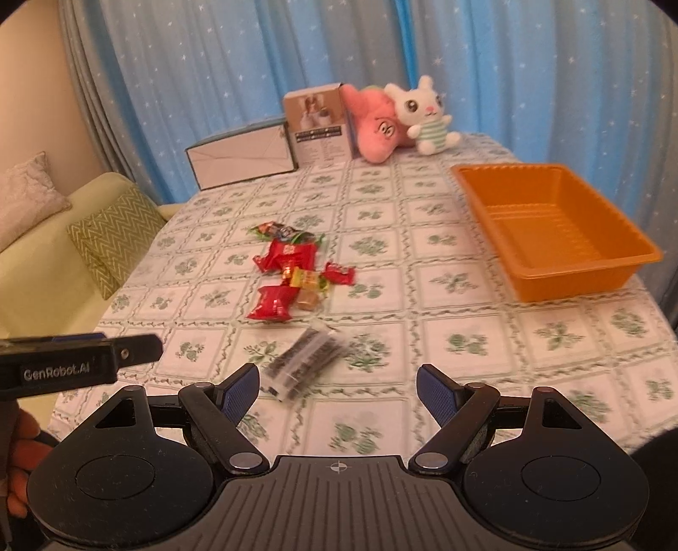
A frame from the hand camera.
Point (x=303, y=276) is 0.016 m above the table.
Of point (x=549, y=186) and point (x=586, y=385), point (x=586, y=385) is lower.
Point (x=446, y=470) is 0.177 m above the table.
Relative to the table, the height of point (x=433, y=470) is 0.178 m.
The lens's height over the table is 0.243 m.
